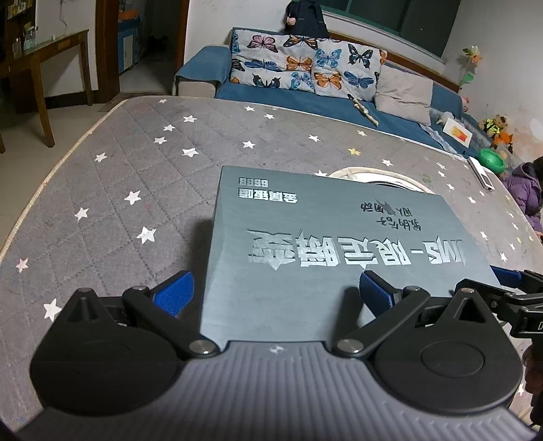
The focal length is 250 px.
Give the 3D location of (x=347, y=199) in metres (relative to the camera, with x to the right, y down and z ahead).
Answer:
(0.065, -0.011, 0.233)

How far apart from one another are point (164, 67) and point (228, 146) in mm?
3161

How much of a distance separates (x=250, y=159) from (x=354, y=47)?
1759 millimetres

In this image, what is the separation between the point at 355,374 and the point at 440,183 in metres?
0.564

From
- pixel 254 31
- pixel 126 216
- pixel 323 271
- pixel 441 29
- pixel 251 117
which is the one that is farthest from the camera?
pixel 441 29

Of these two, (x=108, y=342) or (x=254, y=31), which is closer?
(x=108, y=342)

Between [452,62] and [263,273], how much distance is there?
3.456m

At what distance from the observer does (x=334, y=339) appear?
0.415ft

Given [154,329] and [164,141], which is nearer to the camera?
[154,329]

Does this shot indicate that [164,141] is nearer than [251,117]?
Yes

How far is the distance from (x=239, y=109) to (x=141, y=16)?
11.705ft

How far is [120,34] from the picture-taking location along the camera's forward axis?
1.941m

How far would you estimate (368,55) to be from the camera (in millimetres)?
1608

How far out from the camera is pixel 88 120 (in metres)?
1.585

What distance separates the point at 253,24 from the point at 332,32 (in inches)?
31.57

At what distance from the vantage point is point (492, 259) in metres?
0.345

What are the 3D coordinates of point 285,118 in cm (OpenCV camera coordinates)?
(1.6, -19.8, 52.2)

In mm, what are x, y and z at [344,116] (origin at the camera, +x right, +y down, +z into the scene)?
(410, -577, 1446)

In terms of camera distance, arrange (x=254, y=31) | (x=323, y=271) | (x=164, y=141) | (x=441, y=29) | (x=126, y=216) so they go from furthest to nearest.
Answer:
1. (x=441, y=29)
2. (x=254, y=31)
3. (x=164, y=141)
4. (x=126, y=216)
5. (x=323, y=271)

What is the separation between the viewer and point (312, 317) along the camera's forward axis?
5.35 inches

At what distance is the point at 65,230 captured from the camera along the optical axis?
0.772 ft

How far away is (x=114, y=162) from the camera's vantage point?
335 mm

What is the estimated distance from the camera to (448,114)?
1.912 meters
